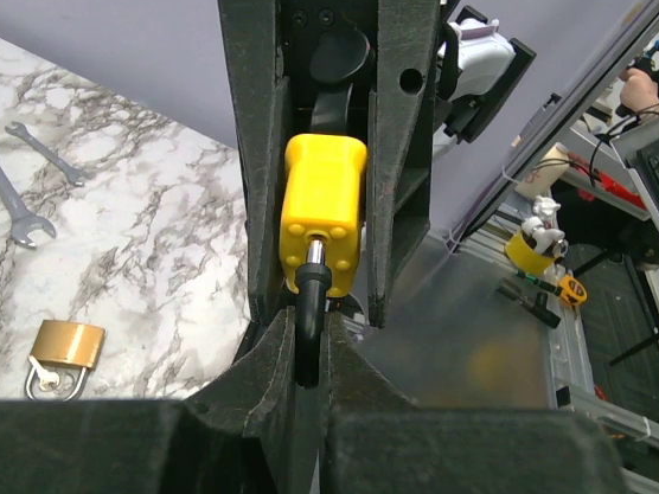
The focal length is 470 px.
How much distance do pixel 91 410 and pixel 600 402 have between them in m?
0.889

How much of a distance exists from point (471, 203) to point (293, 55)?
0.729 m

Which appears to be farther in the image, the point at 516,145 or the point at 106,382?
the point at 516,145

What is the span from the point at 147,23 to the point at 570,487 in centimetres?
87.5

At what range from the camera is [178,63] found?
79.5 centimetres

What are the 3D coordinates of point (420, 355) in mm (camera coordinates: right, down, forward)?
(140, 169, 710)

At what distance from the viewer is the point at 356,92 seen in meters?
0.181

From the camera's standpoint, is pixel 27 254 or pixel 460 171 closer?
pixel 27 254

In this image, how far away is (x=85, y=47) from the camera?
812 mm

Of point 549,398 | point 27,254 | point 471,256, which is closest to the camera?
point 27,254

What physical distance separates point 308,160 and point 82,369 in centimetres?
48.2

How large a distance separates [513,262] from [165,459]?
97.8cm

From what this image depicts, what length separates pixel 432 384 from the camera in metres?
0.684

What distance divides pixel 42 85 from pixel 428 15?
2.665 feet

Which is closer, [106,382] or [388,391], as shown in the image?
[388,391]

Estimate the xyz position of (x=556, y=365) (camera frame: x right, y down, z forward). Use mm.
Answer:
(401, 209, 805)

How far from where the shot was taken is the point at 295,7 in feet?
0.563

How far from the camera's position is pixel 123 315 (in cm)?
57.8

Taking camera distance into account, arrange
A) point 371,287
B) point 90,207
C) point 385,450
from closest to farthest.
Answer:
point 385,450
point 371,287
point 90,207

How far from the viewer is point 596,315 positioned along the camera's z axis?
2.263 m

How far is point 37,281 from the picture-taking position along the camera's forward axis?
563mm

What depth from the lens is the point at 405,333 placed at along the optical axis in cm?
72.6

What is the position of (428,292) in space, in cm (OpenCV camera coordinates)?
(17.2, 7.8, 80.2)
